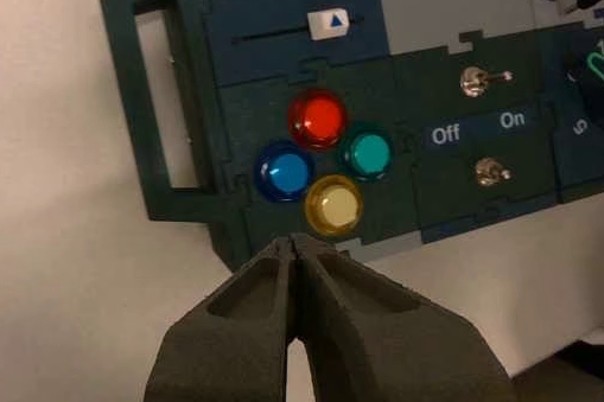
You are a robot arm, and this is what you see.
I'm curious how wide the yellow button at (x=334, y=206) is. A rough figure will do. 31 millimetres
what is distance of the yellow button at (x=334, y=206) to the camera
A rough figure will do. 269 millimetres
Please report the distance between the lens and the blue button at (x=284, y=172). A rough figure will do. 261 millimetres
